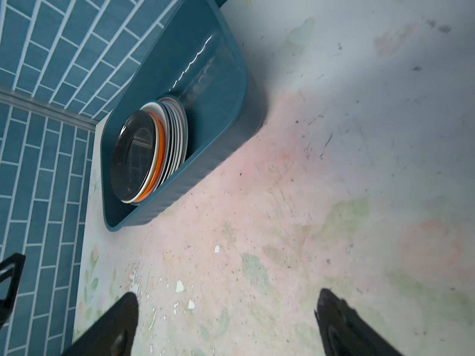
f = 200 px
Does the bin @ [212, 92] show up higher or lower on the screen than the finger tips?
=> In the picture, the bin @ [212, 92] appears higher than the finger tips.
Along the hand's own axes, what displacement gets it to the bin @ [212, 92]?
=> You'd move 1.5 cm to the left, 6.7 cm up and 31.5 cm forward.
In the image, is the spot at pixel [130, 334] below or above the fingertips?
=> The spot at pixel [130, 334] appears below the fingertips in the image.
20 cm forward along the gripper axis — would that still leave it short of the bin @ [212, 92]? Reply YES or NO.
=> YES
